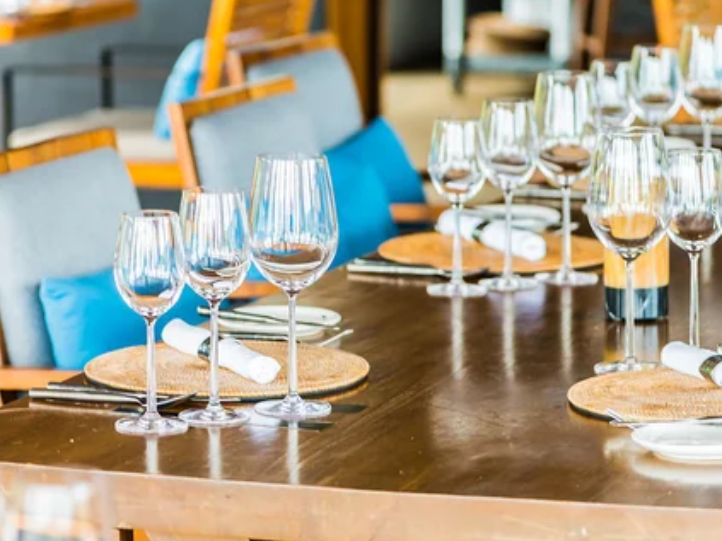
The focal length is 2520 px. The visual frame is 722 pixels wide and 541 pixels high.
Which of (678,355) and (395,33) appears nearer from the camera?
(678,355)

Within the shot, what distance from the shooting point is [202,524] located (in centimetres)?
223

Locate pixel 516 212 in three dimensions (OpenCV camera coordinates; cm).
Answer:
(24, -9, 388)

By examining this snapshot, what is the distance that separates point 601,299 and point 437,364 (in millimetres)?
485

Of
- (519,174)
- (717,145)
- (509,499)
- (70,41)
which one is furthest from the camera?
(70,41)

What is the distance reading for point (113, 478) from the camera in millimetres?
2251

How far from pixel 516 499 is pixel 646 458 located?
0.64 feet

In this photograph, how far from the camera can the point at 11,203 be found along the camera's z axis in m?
3.36

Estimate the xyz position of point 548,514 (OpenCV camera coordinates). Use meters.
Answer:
(0.16, 0.20, 2.10)

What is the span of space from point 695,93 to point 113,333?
1.33 meters

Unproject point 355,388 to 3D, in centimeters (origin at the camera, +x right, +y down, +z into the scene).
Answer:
(-1, 12, 262)

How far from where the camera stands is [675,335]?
2.92 metres

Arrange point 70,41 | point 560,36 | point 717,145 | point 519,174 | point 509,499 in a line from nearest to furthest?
point 509,499
point 519,174
point 717,145
point 70,41
point 560,36

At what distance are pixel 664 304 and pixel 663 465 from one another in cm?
83

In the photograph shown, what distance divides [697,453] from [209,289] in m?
0.55

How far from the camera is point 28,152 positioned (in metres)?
3.49

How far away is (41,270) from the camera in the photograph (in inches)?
135

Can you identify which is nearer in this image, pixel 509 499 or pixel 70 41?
pixel 509 499

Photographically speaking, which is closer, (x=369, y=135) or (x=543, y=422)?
(x=543, y=422)

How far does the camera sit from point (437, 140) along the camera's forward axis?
10.8 ft

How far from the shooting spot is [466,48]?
1344cm

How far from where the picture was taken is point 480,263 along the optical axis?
3.44m

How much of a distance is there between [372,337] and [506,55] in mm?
10400
